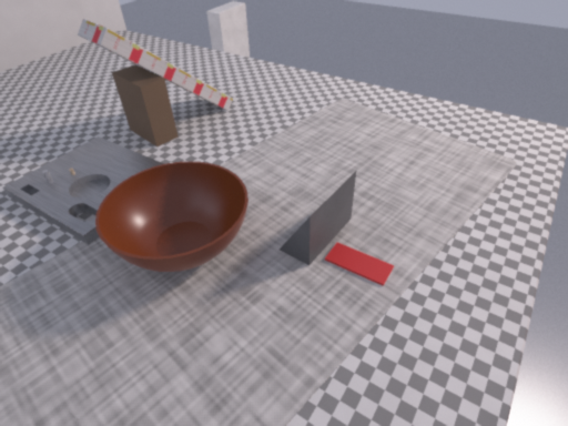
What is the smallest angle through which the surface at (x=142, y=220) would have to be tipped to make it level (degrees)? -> 47
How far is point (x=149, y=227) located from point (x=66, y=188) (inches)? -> 5.5
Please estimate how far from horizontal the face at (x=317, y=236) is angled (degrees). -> 90
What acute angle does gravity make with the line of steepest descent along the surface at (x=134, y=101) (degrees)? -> 0
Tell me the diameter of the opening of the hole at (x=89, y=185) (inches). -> 2.0
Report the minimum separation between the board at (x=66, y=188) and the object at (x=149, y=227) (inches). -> 1.1
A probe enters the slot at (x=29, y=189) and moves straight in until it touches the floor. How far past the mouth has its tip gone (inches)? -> 0.3
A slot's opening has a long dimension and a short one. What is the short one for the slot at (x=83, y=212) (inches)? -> 0.9
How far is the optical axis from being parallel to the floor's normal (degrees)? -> 48
